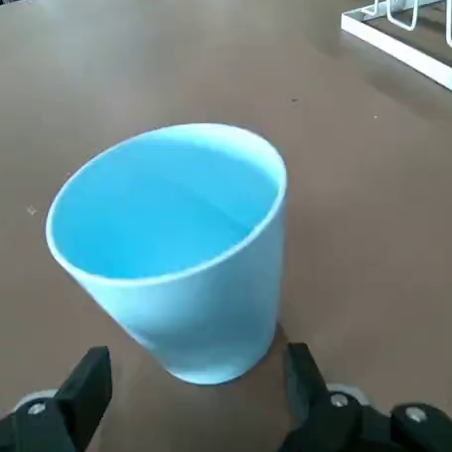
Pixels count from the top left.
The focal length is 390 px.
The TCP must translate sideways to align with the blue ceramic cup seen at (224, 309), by 9mm to the right.
